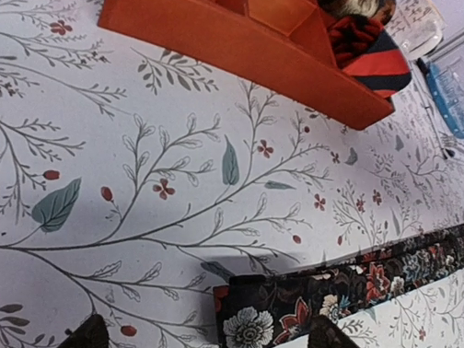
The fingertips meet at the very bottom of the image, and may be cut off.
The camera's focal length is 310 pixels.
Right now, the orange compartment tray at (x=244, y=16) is 188 mm from the gripper tips.
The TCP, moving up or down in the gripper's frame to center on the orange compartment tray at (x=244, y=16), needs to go 100 mm up.
